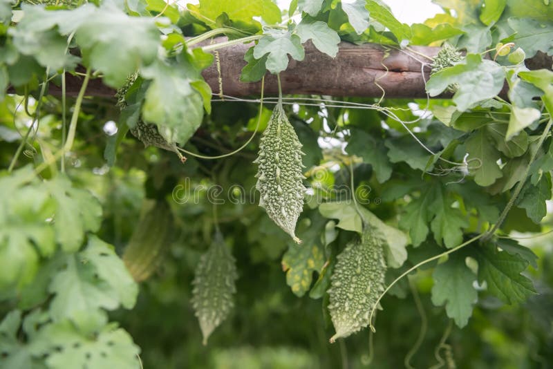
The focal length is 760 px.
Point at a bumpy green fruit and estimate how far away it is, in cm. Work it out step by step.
Pixel: (281, 172)
Edge pixels: (277, 104), (294, 240)
Size in the image = √((294 - 277)² + (240 - 104)²) = 137 px
Real size ≈ 14.3 cm
Distance = focal length · real size / size in the image = 760 · 14.3 / 137 = 79.3 cm
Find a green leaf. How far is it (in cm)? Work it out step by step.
Pixel: (91, 283)
Edge pixels: (50, 306), (124, 266)
Size in the image = √((124 - 50)² + (306 - 266)²) = 84 px
Real size ≈ 7.6 cm
Distance = focal length · real size / size in the image = 760 · 7.6 / 84 = 68.8 cm
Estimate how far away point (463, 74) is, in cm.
75.8
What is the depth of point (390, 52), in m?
0.89
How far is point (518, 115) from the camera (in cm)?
73.4
